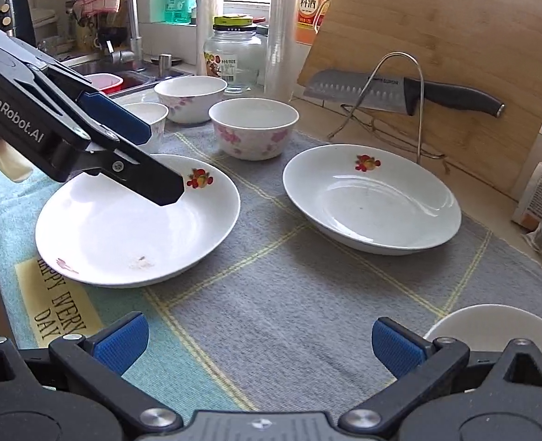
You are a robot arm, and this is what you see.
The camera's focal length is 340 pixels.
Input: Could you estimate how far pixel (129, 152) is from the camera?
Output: 14.3cm
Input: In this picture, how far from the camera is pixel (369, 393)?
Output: 19.4cm
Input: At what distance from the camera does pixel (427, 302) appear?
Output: 25.7cm
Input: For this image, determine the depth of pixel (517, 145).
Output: 30.4cm
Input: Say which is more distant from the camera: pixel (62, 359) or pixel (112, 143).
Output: Pixel (112, 143)
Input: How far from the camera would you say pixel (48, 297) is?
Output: 22.9cm
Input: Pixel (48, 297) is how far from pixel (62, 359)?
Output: 20.6cm
